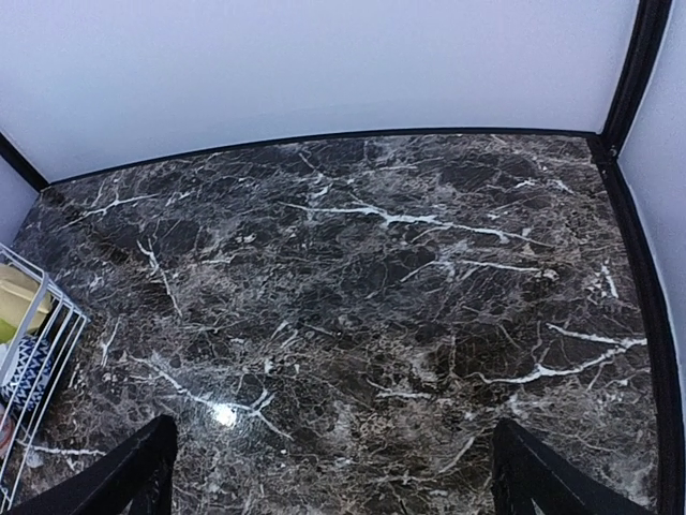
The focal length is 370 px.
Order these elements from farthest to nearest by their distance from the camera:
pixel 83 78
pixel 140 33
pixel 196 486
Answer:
1. pixel 83 78
2. pixel 140 33
3. pixel 196 486

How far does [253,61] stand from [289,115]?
0.103 m

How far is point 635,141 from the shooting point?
0.380 m

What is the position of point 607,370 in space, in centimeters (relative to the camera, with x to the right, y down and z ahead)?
(25.9, 10.6, 26.9)

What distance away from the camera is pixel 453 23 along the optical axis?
358 mm

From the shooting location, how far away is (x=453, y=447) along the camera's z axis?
0.903 ft

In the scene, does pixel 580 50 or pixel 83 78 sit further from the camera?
pixel 83 78

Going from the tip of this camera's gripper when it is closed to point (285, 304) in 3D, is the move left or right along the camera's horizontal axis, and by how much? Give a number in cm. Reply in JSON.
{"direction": "left", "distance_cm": 5.0}

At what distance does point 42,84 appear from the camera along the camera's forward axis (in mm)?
465

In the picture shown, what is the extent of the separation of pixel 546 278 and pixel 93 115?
0.738 m

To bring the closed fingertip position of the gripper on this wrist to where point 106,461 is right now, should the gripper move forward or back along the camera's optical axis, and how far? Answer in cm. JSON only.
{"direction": "back", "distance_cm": 3.0}

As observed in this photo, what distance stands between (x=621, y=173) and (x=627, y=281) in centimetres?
19.7

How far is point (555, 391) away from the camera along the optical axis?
27.6 centimetres

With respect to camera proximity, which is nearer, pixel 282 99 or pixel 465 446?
pixel 465 446

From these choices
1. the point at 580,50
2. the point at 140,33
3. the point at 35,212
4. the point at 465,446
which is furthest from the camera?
the point at 35,212

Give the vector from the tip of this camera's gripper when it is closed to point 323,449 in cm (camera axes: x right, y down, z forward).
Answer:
(-0.9, 11.8, 20.6)

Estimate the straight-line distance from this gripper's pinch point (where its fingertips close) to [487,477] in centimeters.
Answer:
24.6

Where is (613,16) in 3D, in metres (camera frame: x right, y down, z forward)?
(0.340, -0.292, 0.286)

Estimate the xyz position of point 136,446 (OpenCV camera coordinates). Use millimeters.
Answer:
(-48, 46, 72)

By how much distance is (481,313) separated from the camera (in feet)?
1.090

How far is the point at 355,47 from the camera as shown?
40.9 cm

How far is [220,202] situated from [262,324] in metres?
0.202

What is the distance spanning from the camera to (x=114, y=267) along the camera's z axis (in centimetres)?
47.8

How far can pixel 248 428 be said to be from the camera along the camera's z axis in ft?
1.058

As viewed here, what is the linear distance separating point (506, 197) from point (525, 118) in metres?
0.162

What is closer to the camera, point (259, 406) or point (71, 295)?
point (259, 406)

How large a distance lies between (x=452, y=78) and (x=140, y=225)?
49.5 centimetres
